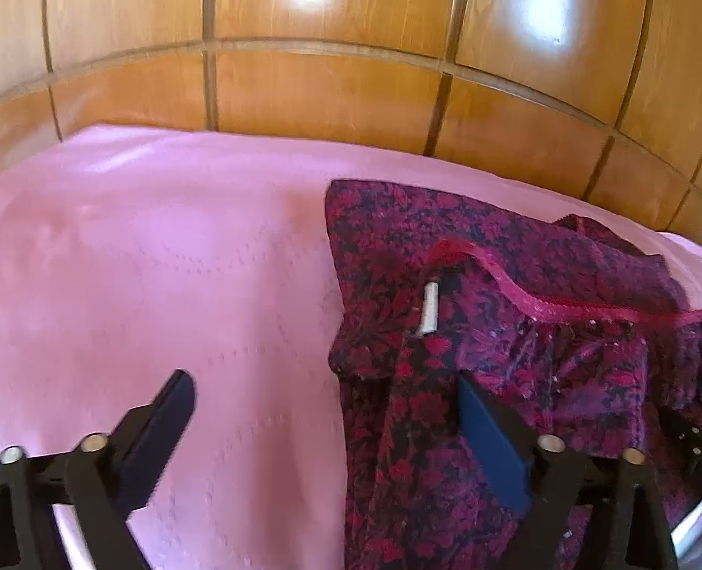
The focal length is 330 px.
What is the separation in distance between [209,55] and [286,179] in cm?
32.5

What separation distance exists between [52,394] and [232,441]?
0.145m

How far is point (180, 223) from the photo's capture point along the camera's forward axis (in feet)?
0.952

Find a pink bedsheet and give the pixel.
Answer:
[133,302]

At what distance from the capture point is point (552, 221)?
0.413m

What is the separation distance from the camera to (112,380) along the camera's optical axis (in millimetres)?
181

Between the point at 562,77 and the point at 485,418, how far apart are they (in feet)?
2.082

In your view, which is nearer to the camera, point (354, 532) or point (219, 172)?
point (354, 532)

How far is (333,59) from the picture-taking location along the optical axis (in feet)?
1.496

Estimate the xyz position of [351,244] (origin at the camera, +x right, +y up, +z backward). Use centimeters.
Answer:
(0.1, 2.9, -24.0)

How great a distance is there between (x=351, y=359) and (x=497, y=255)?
0.135 m

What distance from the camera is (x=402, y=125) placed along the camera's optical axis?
53.7 centimetres

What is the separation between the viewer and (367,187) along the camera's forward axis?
0.870ft

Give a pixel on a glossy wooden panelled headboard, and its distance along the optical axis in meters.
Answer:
[324, 84], 0.488 meters

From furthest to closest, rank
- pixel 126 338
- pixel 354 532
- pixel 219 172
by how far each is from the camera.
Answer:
1. pixel 219 172
2. pixel 126 338
3. pixel 354 532

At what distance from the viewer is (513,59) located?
1.392 ft

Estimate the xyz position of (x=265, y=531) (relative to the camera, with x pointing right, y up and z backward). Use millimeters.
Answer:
(-44, -135, -142)

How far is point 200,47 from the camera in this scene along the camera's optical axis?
427mm

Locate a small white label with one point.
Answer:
(431, 308)

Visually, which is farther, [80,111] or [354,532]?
[80,111]
